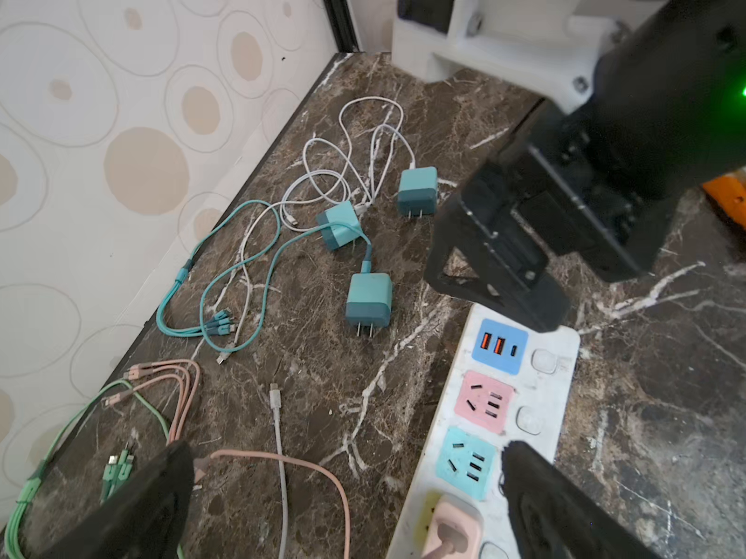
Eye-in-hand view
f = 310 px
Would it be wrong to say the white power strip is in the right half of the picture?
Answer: no
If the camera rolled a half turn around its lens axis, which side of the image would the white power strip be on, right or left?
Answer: left
